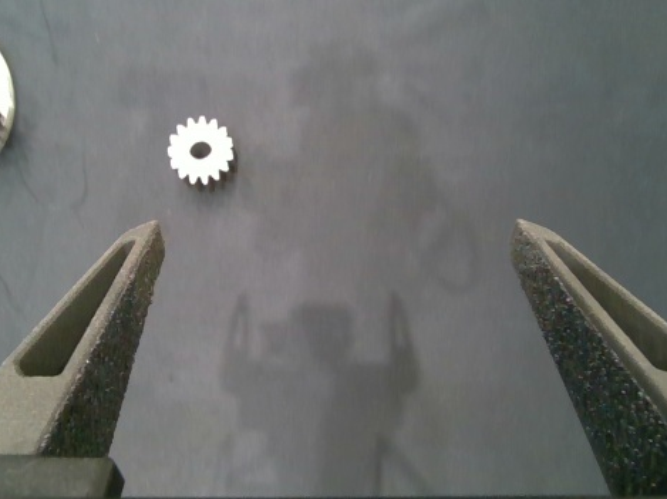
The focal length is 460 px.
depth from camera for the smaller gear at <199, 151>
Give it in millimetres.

307

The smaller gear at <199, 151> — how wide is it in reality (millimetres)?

41

